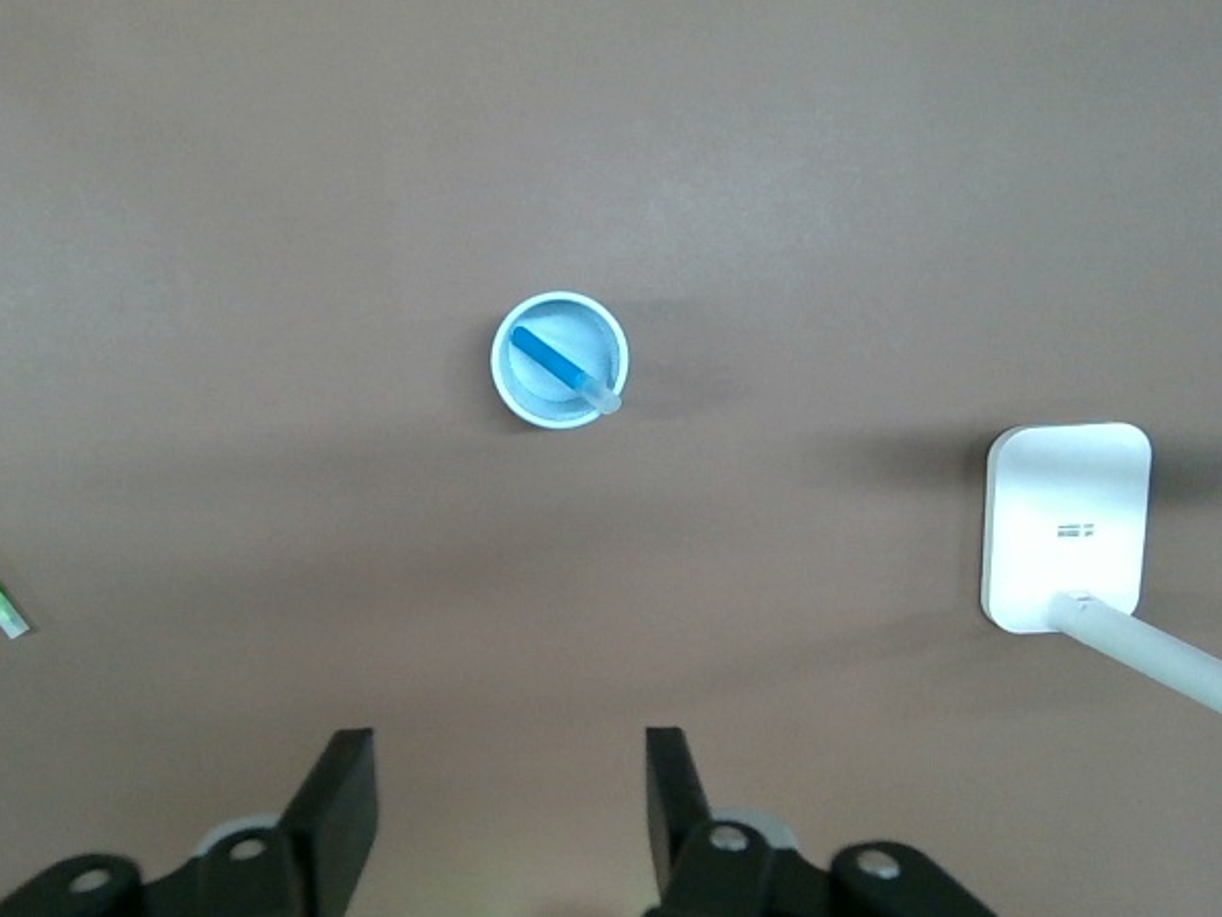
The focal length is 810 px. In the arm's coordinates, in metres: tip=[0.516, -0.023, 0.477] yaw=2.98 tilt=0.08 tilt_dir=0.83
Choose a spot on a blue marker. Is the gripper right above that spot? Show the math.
Blue marker: pixel (605, 402)
Going straight down, the gripper lands at: (570, 436)
Error right in the image ~ 0.025 m
Error up in the image ~ 0.038 m
Image right, in the arm's axes = (cos(yaw), sin(yaw)) = (cos(2.98), sin(2.98)) = (-0.987, 0.161)
Image up, in the arm's axes = (-sin(yaw), cos(yaw)) = (-0.161, -0.987)
Move = error right * image right + error up * image up = 0.025 * (-0.987, 0.161) + 0.038 * (-0.161, -0.987) = (-0.031, -0.033) m
Target = tip + move = (0.516, -0.023) + (-0.031, -0.033) = (0.485, -0.056) m
Length of the move = sqrt((-0.031)**2 + (-0.033)**2) = 0.045 m
Lined up (within 0.02 m)? 0.045 >= 0.02, so no
